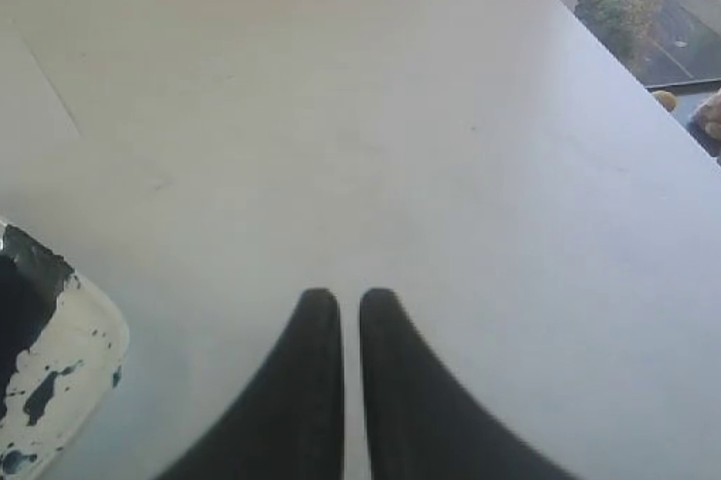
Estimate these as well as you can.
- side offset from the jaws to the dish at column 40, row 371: left 12.7 cm
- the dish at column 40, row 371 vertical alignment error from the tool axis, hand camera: down 11.9 cm
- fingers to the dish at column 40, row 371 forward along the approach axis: 15.2 cm
